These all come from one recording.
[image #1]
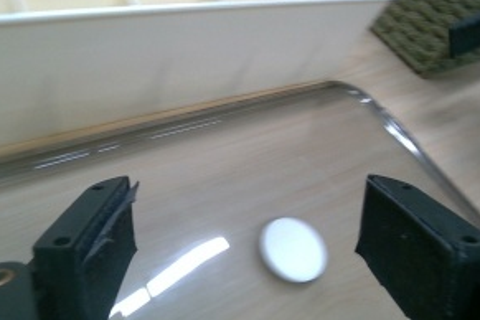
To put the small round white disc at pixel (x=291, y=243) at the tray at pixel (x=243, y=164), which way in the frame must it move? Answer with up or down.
up
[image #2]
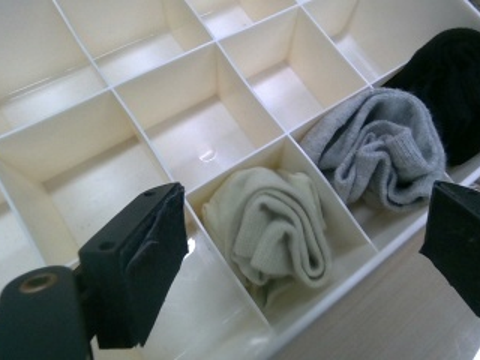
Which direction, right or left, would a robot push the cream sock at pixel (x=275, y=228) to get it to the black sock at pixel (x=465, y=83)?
right
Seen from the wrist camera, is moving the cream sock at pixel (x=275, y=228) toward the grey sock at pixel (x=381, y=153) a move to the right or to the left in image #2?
right
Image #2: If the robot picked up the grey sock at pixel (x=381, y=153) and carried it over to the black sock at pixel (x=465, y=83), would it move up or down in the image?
up
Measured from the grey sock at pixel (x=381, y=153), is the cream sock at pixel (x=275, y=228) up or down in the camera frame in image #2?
down
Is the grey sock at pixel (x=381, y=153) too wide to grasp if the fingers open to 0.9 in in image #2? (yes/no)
Yes
